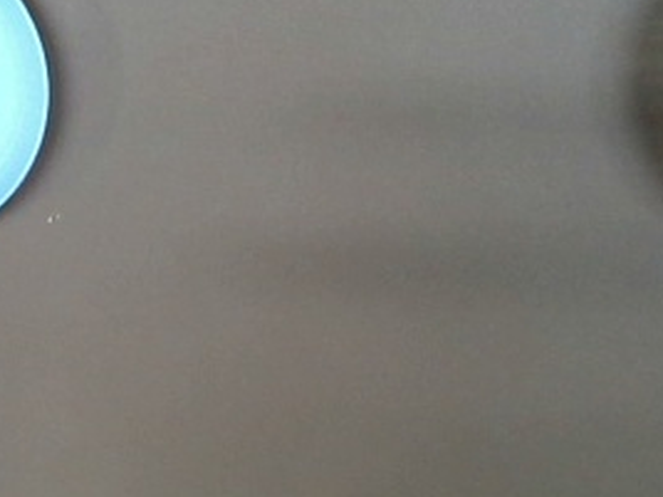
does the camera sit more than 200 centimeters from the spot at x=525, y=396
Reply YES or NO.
NO.
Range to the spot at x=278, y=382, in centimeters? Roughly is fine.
66 centimeters.
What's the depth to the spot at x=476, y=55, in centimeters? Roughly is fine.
62 centimeters.
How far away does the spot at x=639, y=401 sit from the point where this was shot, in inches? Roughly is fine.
28 inches.
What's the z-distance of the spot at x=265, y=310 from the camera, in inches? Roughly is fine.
26 inches.
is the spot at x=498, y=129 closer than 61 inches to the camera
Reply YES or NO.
YES.
